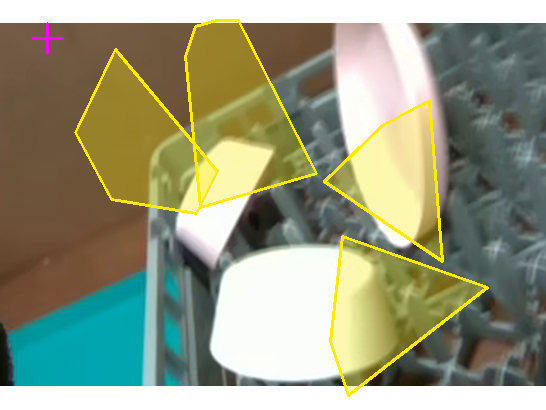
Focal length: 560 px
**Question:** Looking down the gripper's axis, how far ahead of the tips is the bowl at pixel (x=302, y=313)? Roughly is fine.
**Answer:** around 18cm

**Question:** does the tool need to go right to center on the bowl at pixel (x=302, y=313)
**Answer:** yes

